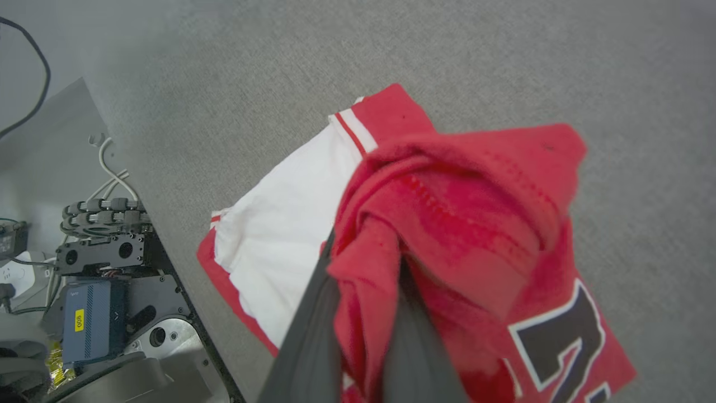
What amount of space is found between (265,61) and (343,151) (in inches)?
4.58

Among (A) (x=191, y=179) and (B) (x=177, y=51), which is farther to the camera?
(B) (x=177, y=51)

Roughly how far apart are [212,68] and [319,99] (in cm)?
10.8

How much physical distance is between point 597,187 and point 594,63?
10.0 cm

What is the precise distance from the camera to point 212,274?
7.65 inches

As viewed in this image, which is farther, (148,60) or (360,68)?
(148,60)

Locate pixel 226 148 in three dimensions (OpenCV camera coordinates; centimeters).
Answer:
(-10.5, -3.9, 22.1)

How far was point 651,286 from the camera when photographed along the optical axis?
15.2 centimetres

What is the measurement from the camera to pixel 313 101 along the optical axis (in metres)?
0.213

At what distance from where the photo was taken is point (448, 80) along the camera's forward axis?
0.201 metres

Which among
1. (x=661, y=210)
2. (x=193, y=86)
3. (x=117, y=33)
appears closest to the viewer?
(x=661, y=210)

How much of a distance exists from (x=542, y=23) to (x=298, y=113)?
20.5cm

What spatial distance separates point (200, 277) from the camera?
20.3cm

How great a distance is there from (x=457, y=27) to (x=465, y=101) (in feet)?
0.224

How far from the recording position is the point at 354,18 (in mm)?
228

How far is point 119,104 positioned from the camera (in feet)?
0.845

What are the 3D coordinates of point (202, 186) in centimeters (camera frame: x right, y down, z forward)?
(-12.2, -0.8, 21.8)

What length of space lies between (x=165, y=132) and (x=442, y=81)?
9.24 inches

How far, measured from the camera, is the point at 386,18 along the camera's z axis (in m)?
0.224

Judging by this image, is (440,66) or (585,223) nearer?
(585,223)

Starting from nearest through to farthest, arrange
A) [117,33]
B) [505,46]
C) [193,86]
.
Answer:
1. [505,46]
2. [193,86]
3. [117,33]

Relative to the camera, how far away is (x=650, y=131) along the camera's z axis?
0.177 m

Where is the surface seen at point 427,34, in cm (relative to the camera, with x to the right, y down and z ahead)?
(5.6, -12.8, 21.5)
